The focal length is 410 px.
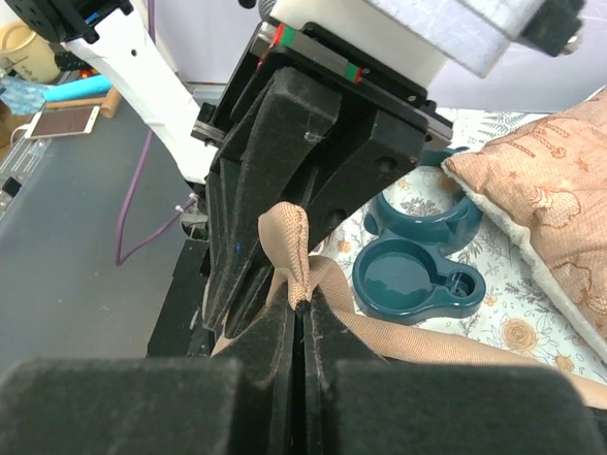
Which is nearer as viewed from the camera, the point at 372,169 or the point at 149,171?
the point at 372,169

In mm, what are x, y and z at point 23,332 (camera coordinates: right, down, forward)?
(-420, 158, 598)

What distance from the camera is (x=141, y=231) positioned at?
2.165 feet

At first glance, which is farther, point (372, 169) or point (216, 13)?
point (216, 13)

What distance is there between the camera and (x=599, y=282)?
16.62 inches

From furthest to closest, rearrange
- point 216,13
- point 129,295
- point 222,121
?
point 216,13 > point 129,295 > point 222,121

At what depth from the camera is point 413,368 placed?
0.111ft

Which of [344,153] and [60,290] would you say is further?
[60,290]

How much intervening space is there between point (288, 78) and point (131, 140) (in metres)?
0.74

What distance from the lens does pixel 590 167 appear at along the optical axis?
18.18 inches

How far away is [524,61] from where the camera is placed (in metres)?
0.63

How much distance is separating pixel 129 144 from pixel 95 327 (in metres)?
0.36

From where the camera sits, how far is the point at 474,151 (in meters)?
0.52

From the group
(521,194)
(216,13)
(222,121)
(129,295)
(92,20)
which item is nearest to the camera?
(222,121)

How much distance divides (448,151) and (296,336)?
532 mm

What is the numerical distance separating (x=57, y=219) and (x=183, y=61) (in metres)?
0.38

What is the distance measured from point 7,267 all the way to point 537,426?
0.82 m

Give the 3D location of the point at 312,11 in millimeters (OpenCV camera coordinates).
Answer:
(3, -66, 124)

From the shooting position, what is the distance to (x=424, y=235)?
20.56 inches

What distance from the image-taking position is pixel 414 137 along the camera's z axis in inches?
5.39

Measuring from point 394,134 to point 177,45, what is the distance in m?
0.76

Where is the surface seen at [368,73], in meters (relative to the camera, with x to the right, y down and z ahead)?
(0.022, -0.051, 0.136)

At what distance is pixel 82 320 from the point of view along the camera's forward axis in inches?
23.32
